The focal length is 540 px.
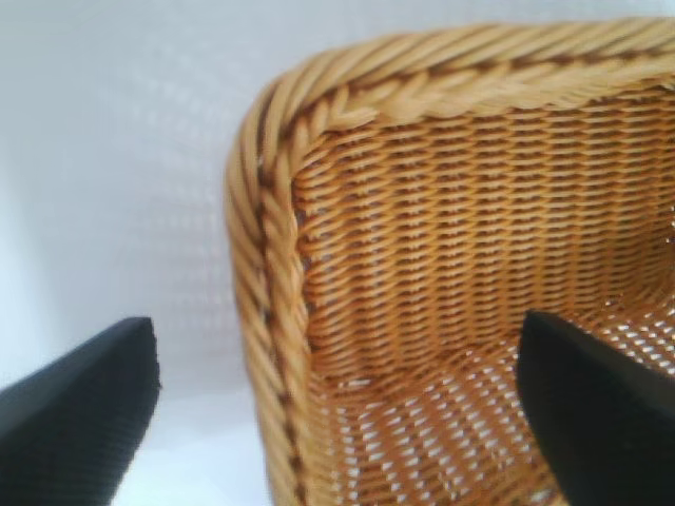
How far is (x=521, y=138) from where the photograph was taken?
239 millimetres

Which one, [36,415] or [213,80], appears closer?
[36,415]

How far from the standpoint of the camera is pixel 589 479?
96mm

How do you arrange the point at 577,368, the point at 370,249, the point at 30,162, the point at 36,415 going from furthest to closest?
the point at 370,249
the point at 30,162
the point at 577,368
the point at 36,415

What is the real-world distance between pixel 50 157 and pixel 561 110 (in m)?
0.205

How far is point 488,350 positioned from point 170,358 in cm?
15.3

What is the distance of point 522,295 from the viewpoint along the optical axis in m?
0.273

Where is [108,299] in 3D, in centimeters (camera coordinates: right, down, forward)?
(-9.1, 2.4, 21.1)

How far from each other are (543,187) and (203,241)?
0.155 metres

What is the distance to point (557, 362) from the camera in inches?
4.16

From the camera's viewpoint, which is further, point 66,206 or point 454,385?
point 454,385

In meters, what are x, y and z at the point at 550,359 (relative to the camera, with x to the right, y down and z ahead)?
(0.041, 0.024, 0.109)

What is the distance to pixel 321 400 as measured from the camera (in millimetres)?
242

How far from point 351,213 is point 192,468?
0.142m

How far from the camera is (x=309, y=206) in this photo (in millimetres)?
208

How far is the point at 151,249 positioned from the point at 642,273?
10.06 inches

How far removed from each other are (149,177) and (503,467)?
188 millimetres

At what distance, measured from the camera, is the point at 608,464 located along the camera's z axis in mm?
90

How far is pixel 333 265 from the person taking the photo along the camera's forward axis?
22.2 cm

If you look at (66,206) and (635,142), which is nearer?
(66,206)

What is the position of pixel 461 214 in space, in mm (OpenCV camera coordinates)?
(52, -11, 240)

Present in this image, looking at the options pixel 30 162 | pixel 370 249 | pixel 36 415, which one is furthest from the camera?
pixel 370 249

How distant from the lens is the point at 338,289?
0.227m
